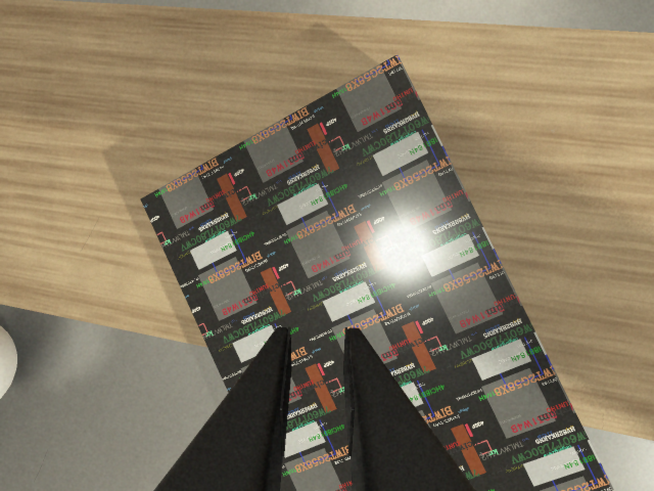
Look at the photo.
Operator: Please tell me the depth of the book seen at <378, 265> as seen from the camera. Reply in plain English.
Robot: Looks like 21.7 centimeters.
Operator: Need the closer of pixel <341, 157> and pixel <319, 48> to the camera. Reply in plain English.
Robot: pixel <341, 157>
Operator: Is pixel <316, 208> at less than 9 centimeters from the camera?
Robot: No
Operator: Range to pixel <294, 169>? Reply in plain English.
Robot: Roughly 22.4 centimeters from the viewpoint.
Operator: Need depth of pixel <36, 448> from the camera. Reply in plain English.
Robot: About 30.4 centimeters.
